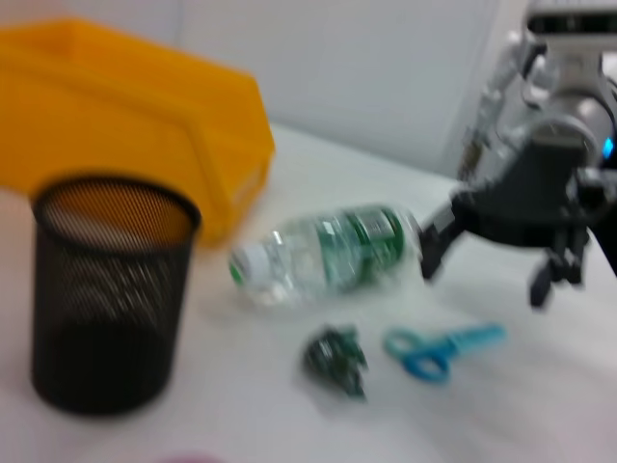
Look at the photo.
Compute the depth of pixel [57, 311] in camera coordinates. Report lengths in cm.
28.6
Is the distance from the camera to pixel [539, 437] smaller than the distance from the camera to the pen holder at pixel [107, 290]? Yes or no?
no
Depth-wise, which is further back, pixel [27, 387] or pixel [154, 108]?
pixel [154, 108]
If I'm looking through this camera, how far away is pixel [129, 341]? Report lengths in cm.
29.7
